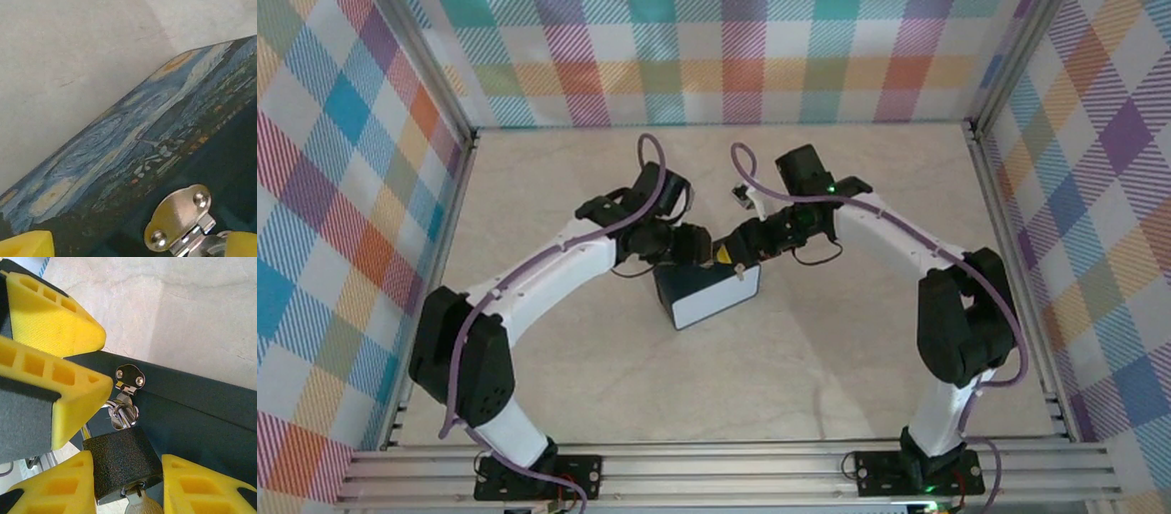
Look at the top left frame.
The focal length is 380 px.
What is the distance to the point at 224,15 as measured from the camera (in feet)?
0.815

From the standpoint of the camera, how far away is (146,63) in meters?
0.234

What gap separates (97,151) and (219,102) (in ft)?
0.213

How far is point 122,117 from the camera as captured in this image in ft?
0.629

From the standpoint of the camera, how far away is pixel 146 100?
0.628ft

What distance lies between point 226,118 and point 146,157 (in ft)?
0.099

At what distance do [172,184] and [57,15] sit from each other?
0.150 meters

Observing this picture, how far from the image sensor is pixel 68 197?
14.1cm

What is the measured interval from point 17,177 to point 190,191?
13.9cm

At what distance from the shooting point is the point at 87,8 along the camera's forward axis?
222mm

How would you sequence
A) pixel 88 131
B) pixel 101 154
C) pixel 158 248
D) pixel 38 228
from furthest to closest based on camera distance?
pixel 88 131 → pixel 101 154 → pixel 38 228 → pixel 158 248

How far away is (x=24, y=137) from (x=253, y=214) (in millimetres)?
142

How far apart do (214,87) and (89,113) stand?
3.92 inches

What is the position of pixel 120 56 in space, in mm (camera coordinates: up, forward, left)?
(45, 229, 5)

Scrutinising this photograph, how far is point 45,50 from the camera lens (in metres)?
0.216

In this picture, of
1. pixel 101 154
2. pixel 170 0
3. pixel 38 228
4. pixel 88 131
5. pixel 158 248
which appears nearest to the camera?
pixel 158 248

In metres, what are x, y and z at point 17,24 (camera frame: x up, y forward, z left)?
(0.059, 0.211, 0.063)

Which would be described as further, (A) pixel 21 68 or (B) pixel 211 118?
(A) pixel 21 68

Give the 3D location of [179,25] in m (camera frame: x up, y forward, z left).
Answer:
(0.067, 0.240, -0.034)

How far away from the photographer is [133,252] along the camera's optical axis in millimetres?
100

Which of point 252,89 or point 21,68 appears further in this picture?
point 21,68

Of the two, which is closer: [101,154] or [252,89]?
[252,89]

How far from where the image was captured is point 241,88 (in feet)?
0.413
